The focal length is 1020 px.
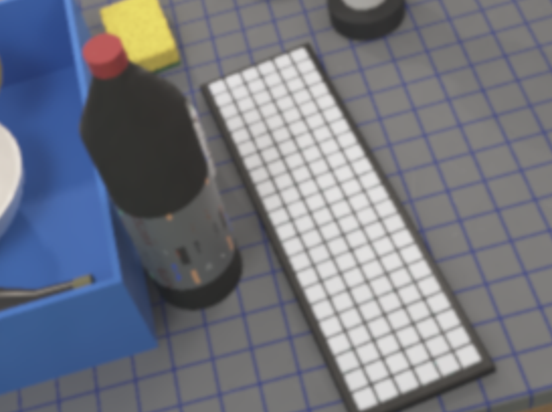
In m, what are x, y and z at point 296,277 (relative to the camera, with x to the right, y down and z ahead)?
(0.019, 0.067, 0.946)

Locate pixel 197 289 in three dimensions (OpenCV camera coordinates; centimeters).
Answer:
(-7.2, 7.7, 93.0)

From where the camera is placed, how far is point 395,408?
0.858 m

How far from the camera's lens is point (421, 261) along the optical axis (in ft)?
3.053

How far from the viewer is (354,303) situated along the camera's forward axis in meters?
0.920

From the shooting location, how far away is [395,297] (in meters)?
0.913

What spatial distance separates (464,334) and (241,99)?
14.27 inches

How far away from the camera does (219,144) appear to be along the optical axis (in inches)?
42.25

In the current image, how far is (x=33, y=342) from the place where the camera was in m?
0.886

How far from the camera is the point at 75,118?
112.6 cm

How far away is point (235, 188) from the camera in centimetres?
103.6
